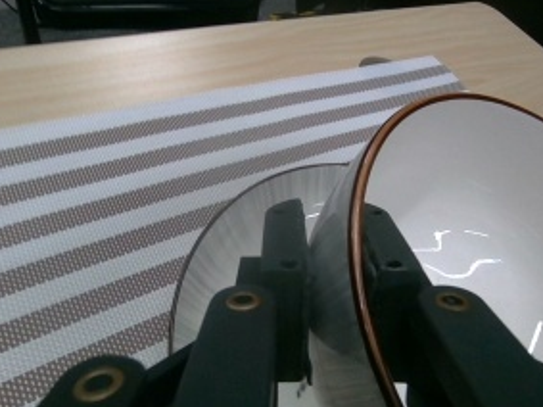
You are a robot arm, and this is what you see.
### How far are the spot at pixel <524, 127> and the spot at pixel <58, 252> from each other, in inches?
~7.6 inches.

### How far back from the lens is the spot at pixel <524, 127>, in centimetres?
~13.0 centimetres.

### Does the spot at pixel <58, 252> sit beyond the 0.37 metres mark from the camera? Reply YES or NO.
NO.

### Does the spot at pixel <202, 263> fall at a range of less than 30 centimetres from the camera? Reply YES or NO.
YES.

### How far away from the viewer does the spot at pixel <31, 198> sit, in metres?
~0.204 metres.

